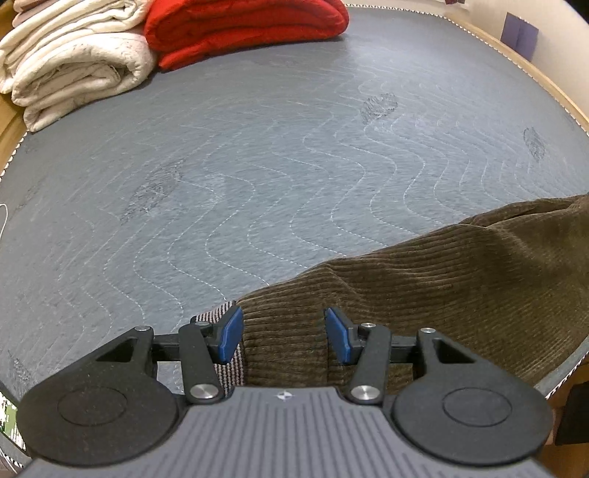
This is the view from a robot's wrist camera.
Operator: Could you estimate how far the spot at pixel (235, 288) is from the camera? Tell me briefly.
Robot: That's 0.301m.
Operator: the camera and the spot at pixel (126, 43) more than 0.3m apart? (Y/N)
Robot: Y
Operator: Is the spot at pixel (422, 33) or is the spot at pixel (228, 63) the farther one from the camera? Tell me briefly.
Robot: the spot at pixel (422, 33)
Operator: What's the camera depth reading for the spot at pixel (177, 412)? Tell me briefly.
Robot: The camera is 0.052m from the spot at pixel (177, 412).
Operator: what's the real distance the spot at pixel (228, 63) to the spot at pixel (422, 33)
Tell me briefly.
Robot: About 0.809m, straight-line.
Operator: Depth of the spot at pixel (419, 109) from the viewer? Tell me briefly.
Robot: Approximately 0.464m.
